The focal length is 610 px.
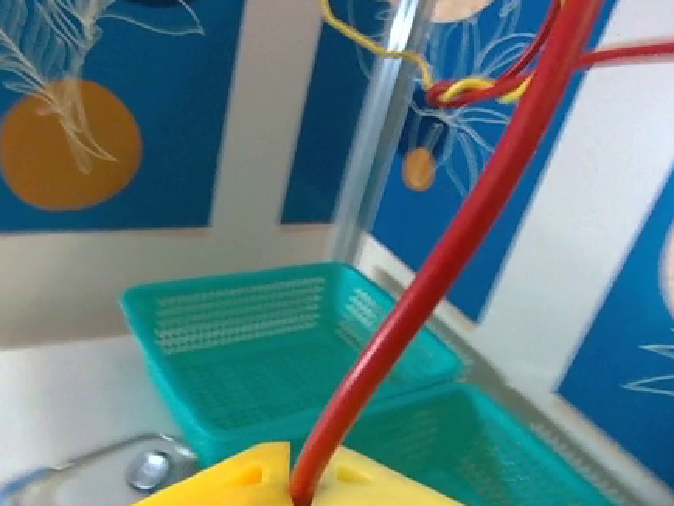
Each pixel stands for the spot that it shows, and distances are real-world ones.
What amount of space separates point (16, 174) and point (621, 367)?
0.681m

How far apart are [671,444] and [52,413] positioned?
624mm

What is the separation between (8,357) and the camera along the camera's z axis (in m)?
0.692

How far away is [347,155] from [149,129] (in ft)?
0.986

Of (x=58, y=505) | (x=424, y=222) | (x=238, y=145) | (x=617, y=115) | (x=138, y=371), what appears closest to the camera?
(x=58, y=505)

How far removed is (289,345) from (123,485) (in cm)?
32.0

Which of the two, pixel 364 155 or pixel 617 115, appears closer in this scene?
pixel 617 115

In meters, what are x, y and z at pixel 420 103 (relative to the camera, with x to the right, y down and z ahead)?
(0.112, -0.205, 0.847)

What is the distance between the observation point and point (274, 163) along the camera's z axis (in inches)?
33.33

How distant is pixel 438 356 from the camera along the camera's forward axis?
75.8 cm

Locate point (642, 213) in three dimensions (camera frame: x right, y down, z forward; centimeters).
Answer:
(29.2, -3.8, 60.5)

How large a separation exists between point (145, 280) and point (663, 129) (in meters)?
0.635

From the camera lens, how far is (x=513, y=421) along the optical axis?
2.173 feet

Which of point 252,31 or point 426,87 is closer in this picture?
point 252,31

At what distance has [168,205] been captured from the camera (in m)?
0.790

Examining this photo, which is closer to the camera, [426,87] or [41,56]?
[41,56]

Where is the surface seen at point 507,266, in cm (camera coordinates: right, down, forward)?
(20.1, 1.6, 74.1)

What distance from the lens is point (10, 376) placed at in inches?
26.28

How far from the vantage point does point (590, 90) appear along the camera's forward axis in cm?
64.0

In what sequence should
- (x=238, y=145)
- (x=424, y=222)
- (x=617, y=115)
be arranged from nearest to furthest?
(x=617, y=115)
(x=238, y=145)
(x=424, y=222)

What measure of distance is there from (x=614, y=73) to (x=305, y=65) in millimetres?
366

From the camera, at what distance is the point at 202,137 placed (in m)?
0.768

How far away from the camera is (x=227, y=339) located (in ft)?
2.636
